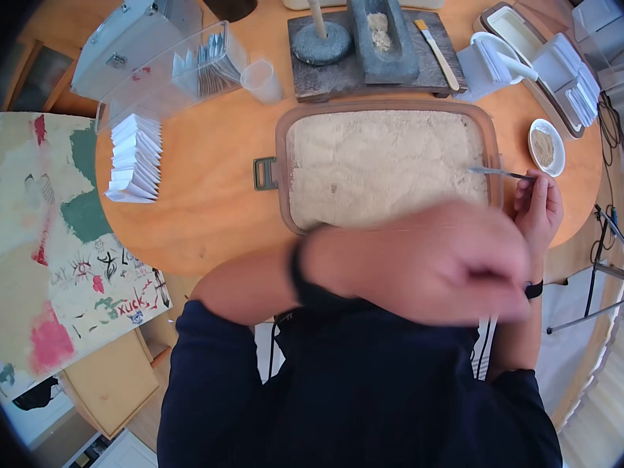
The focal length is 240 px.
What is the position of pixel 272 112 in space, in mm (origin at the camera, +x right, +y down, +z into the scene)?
(-58, -168, 301)

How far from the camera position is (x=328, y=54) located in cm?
22.3

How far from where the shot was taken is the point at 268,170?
0.280 metres

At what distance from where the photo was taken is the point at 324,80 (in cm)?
25.0

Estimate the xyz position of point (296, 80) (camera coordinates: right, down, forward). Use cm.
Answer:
(-2.2, -19.1, 25.5)

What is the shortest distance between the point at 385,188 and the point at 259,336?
0.295 metres

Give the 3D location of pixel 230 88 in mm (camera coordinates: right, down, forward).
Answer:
(-126, -218, 298)

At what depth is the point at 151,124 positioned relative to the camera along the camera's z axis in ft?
0.998

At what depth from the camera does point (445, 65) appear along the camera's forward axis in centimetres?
21.7

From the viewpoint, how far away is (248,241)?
0.334 metres

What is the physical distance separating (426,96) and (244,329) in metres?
0.386

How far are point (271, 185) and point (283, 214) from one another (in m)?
0.039

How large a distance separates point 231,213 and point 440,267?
286 millimetres

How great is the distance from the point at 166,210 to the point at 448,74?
462 mm

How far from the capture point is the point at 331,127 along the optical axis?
0.288 m

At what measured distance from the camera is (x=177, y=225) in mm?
341

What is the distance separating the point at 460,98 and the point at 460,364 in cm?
37.2

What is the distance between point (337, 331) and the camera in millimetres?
296
